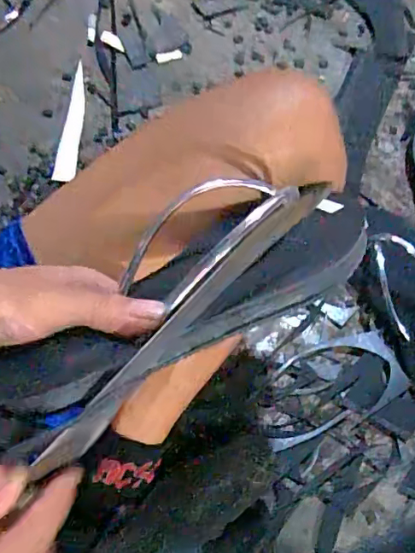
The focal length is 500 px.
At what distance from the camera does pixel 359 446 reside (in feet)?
1.72

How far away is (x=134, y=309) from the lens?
0.27 m

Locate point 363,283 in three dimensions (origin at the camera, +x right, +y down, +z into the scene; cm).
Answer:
(18.6, 1.1, 58.8)

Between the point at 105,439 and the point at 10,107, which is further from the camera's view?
the point at 10,107

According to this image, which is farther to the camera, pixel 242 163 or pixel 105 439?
pixel 105 439

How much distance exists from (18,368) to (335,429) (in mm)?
361

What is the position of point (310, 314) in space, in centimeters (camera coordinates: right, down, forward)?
(12.6, 4.9, 60.2)

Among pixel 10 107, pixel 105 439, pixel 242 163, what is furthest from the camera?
pixel 10 107

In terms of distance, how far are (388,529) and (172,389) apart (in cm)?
28.7

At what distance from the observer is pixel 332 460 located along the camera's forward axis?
0.52 m

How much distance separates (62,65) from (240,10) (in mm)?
256

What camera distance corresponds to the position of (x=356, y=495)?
50.0 cm

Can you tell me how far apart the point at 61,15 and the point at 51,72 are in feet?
0.30

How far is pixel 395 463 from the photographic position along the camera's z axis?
20.23 inches

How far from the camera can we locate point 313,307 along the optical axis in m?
0.60

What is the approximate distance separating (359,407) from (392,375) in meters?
0.06

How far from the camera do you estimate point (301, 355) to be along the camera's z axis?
57.6cm

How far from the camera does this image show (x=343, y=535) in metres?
0.48

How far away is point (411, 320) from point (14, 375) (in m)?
0.44

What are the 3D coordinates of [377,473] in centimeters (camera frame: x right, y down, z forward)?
(18.9, 21.9, 51.1)

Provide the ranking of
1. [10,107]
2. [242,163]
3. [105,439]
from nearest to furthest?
[242,163] < [105,439] < [10,107]

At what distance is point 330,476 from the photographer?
510mm
